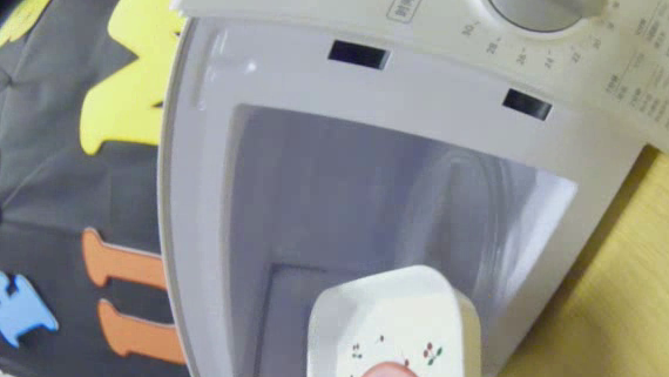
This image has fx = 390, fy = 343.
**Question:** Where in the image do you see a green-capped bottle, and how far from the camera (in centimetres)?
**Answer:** I can't find the green-capped bottle in this picture.

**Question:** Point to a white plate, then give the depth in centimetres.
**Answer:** <393, 341>, 18.4 centimetres

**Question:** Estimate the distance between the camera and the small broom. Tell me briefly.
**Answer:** No small broom in view, so I can't say.

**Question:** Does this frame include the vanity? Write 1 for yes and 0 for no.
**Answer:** 0

